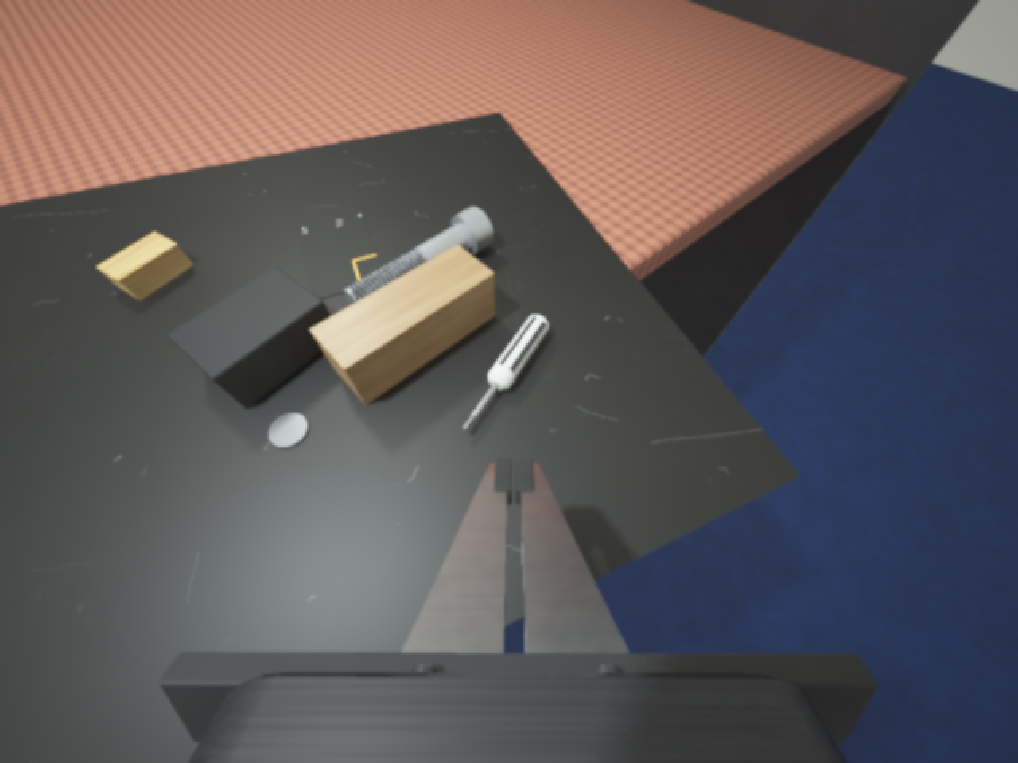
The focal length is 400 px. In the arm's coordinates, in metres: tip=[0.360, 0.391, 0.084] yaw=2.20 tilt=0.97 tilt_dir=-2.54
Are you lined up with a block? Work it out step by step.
Block: at (407, 321)
Spot straight below the gripper: (509, 511)
Offset right in the image ≈ -0.060 m
Offset up in the image ≈ 0.097 m
Image right, in the arm's axes = (cos(yaw), sin(yaw)) = (cos(2.20), sin(2.20)) = (-0.589, 0.808)
Image up, in the arm's axes = (-sin(yaw), cos(yaw)) = (-0.808, -0.589)
Move = offset right × image right + offset up × image up = -0.060 × (-0.589, 0.808) + 0.097 × (-0.808, -0.589) = (-0.043, -0.106) m
New position = tip + move = (0.360, 0.391) + (-0.043, -0.106) = (0.317, 0.285) m
Length of the move = √((-0.043)² + (-0.106)²) = 0.114 m
Lined up (within 0.02 m)? 0.114 ≥ 0.02, so no
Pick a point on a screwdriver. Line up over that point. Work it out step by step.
Screwdriver: at (512, 360)
Spot straight below the gripper: (509, 511)
Offset right in the image ≈ 0.002 m
Offset up in the image ≈ 0.089 m
Image right, in the arm's axes = (cos(yaw), sin(yaw)) = (cos(2.20), sin(2.20)) = (-0.589, 0.808)
Image up, in the arm's axes = (-sin(yaw), cos(yaw)) = (-0.808, -0.589)
Move = offset right × image right + offset up × image up = 0.002 × (-0.589, 0.808) + 0.089 × (-0.808, -0.589) = (-0.073, -0.051) m
New position = tip + move = (0.360, 0.391) + (-0.073, -0.051) = (0.287, 0.340) m
Length of the move = √((-0.073)² + (-0.051)²) = 0.089 m
Lined up to begin with (within 0.02 m)? 0.089 ≥ 0.02, so no
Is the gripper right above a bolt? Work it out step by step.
Bolt: at (463, 234)
Spot straight below the gripper: (509, 511)
Offset right in the image ≈ -0.035 m
Offset up in the image ≈ 0.196 m
Image right, in the arm's axes = (cos(yaw), sin(yaw)) = (cos(2.20), sin(2.20)) = (-0.589, 0.808)
Image up, in the arm's axes = (-sin(yaw), cos(yaw)) = (-0.808, -0.589)
Move = offset right × image right + offset up × image up = -0.035 × (-0.589, 0.808) + 0.196 × (-0.808, -0.589) = (-0.138, -0.144) m
New position = tip + move = (0.360, 0.391) + (-0.138, -0.144) = (0.222, 0.247) m
Length of the move = √((-0.138)² + (-0.144)²) = 0.199 m
Lined up (within 0.02 m)? 0.199 ≥ 0.02, so no
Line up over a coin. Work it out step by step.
Coin: at (288, 429)
Spot straight below the gripper: (509, 511)
Offset right in the image ≈ -0.130 m
Offset up in the image ≈ 0.045 m
Image right, in the arm's axes = (cos(yaw), sin(yaw)) = (cos(2.20), sin(2.20)) = (-0.589, 0.808)
Image up, in the arm's axes = (-sin(yaw), cos(yaw)) = (-0.808, -0.589)
Move = offset right × image right + offset up × image up = -0.130 × (-0.589, 0.808) + 0.045 × (-0.808, -0.589) = (0.040, -0.132) m
New position = tip + move = (0.360, 0.391) + (0.040, -0.132) = (0.400, 0.259) m
Length of the move = √(0.040² + (-0.132)²) = 0.138 m
Lined up to begin with (within 0.02 m)? 0.138 ≥ 0.02, so no
